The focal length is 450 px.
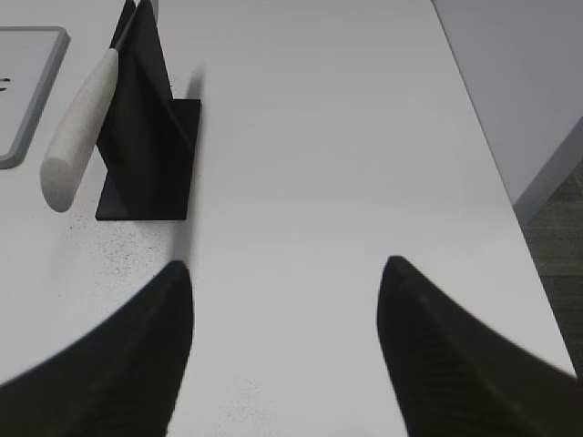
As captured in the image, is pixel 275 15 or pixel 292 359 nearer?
pixel 292 359

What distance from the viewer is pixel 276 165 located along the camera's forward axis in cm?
43.9

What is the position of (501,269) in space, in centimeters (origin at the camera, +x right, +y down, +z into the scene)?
(17.6, 5.8, 38.2)

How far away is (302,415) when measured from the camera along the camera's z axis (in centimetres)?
30.9

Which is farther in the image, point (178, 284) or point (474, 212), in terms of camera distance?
point (474, 212)

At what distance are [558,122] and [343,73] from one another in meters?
0.240

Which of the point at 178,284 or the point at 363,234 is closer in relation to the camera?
the point at 178,284

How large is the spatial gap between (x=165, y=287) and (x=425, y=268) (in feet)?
1.036

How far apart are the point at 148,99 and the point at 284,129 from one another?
0.480 feet

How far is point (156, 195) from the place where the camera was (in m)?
0.407

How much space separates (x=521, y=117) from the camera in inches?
16.05

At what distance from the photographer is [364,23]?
58.1 centimetres

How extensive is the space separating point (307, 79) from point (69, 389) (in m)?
0.481

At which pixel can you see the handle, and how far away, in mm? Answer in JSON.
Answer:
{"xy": [80, 127], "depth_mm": 260}

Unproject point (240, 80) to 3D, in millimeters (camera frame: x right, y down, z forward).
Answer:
(-61, -138, 510)

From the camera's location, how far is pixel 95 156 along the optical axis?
43.9cm

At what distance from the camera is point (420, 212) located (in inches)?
16.22

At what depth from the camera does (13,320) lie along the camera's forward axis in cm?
34.1
